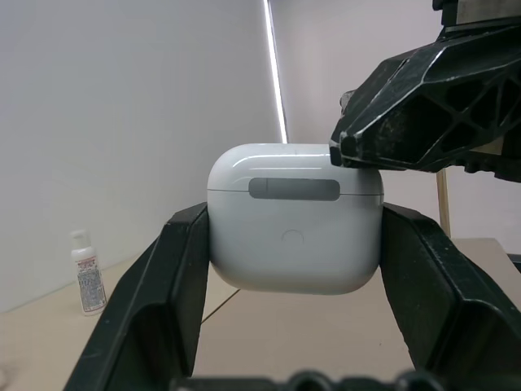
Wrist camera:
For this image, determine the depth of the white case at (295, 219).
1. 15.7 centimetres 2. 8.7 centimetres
2
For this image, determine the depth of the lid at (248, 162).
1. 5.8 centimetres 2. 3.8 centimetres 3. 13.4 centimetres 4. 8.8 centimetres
4
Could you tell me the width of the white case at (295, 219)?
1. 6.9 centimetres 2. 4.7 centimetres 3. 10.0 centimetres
2
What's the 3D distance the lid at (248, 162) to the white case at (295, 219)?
2.0 centimetres
